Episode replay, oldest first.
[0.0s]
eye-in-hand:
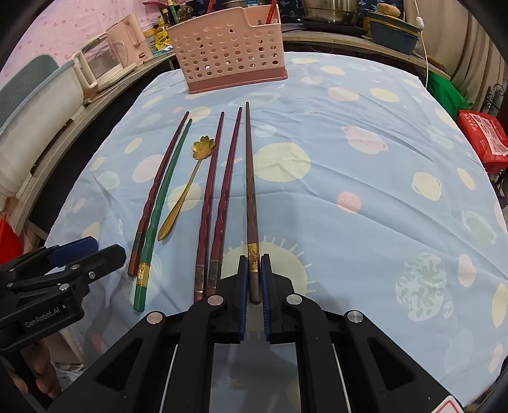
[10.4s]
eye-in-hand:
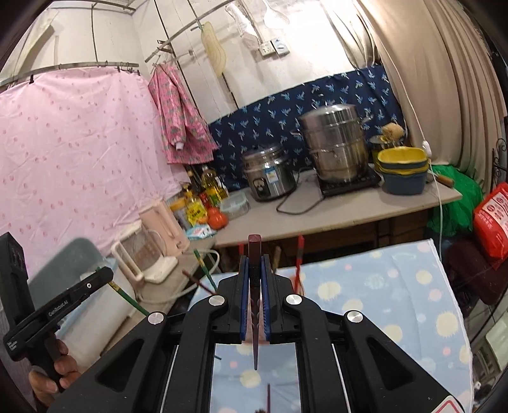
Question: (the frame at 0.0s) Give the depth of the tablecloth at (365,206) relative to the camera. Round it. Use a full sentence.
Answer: Looking through the camera, the tablecloth at (365,206) is about 13cm away.

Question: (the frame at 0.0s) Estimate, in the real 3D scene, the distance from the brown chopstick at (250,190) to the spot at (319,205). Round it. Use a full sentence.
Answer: distance from the brown chopstick at (250,190) to the spot at (319,205) is roughly 6cm

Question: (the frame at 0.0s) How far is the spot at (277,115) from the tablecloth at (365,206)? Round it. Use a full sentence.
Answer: As the crow flies, the spot at (277,115) to the tablecloth at (365,206) is 15cm.

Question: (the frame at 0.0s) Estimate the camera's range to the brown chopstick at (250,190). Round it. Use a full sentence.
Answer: The range from the camera to the brown chopstick at (250,190) is 16cm.

